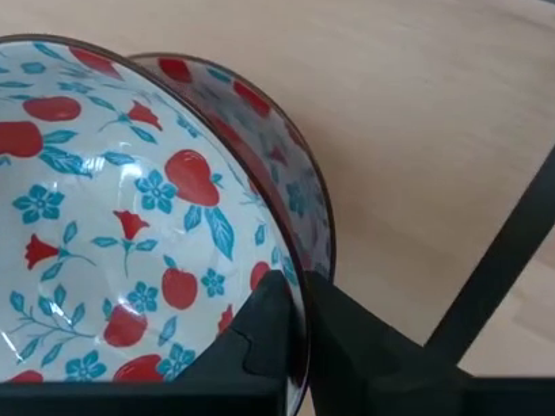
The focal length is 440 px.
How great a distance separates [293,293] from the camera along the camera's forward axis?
0.09 meters

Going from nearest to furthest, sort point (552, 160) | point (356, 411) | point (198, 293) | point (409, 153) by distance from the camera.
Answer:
point (356, 411), point (552, 160), point (198, 293), point (409, 153)

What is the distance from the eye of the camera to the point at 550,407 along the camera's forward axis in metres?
0.04

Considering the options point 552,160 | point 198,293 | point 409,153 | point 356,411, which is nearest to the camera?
point 356,411

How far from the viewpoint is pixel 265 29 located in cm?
18.1

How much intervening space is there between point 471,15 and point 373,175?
0.07m

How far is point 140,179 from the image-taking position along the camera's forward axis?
5.77 inches

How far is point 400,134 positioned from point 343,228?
43 mm

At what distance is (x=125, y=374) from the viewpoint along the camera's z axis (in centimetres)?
14.8

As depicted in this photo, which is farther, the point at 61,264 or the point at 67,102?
the point at 61,264

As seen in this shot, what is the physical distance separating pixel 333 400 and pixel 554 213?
92mm

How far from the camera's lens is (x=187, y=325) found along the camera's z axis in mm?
150

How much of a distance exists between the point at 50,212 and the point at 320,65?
115mm

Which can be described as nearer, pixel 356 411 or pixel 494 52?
pixel 356 411

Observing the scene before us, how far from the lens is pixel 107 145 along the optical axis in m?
0.14

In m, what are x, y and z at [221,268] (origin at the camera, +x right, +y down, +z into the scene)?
(-0.018, 0.020, 0.143)

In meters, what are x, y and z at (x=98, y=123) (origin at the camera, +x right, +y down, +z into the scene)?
(-0.057, -0.026, 0.136)

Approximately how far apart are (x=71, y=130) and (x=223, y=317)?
0.08 meters

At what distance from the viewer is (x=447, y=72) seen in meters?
0.16

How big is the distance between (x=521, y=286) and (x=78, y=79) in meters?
0.30

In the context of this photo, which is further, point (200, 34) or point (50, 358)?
point (200, 34)

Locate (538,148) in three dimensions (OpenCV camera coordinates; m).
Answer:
(0.090, -0.021, 0.157)

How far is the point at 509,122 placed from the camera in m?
0.16
